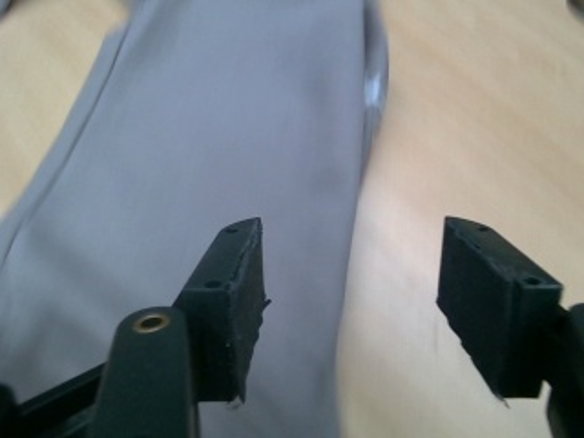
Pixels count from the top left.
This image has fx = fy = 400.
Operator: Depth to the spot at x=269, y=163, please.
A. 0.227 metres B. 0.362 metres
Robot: A
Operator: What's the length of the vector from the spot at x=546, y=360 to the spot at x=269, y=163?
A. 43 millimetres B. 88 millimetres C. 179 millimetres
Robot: C
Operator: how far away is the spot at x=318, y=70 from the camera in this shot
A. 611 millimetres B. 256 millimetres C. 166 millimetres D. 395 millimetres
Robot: B
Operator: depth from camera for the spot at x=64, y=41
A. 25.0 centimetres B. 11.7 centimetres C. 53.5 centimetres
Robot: A
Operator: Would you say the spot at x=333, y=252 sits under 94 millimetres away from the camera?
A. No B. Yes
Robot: A
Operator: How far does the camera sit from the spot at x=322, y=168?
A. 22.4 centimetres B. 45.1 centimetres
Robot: A
